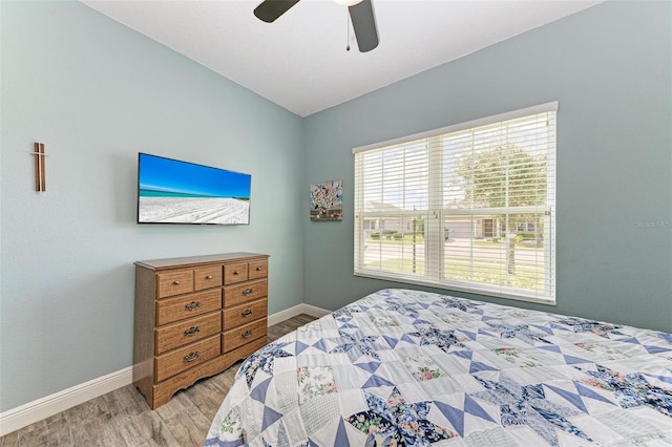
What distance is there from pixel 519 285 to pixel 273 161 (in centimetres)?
288

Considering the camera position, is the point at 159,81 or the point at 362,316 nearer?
the point at 362,316

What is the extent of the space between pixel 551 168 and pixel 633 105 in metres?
0.54

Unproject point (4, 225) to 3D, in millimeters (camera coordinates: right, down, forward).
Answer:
(-1996, 9, 1469)

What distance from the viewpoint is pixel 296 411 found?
0.83m

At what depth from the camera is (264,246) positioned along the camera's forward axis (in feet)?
9.86

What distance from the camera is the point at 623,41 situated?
1.65m

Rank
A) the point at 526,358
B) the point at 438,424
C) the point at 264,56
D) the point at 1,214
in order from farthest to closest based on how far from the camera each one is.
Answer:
the point at 264,56
the point at 1,214
the point at 526,358
the point at 438,424

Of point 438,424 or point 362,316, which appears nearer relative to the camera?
point 438,424

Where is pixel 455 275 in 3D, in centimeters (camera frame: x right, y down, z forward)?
(113, 49, 232)

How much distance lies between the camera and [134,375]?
6.29 feet

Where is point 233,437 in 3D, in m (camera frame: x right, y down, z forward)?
(-0.37, 0.77, 0.88)

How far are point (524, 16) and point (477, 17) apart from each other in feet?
1.16

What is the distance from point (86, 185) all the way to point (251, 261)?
1312mm

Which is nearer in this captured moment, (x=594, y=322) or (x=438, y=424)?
(x=438, y=424)

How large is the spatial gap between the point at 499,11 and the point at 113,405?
396 cm

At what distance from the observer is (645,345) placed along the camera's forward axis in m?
1.20

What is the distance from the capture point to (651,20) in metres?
1.58

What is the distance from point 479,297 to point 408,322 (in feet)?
3.64

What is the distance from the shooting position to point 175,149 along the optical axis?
87.3 inches

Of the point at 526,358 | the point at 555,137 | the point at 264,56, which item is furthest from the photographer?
the point at 264,56

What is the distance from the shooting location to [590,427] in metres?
0.70

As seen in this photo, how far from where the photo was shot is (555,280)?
73.7 inches
